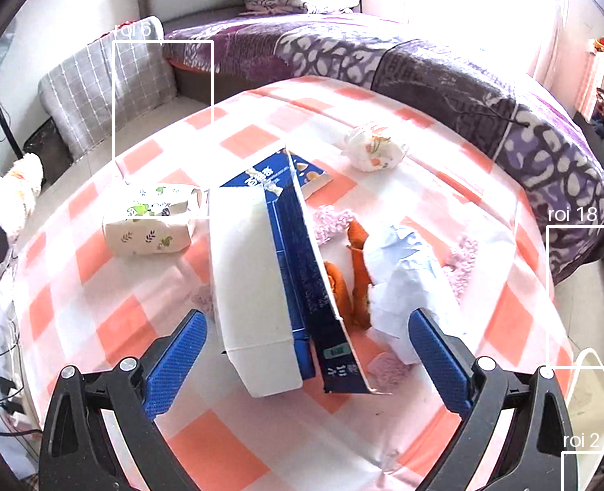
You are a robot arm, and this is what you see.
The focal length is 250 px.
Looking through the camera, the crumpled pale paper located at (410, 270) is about 11.6 centimeters away.
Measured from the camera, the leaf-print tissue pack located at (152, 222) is 16.9 centimeters away.
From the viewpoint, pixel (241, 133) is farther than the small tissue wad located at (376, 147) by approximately 7.1 centimeters.
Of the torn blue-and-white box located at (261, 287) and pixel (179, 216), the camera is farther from pixel (179, 216).
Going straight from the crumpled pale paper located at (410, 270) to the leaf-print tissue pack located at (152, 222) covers 18.2 centimeters.
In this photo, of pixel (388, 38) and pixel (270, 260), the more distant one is pixel (388, 38).
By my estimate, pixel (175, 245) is 18.4 centimeters from the camera.
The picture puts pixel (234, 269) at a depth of 13.2 centimeters.
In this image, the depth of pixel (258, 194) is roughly 15.6 centimeters.
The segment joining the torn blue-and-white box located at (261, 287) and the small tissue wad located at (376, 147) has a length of 17.4 centimeters.
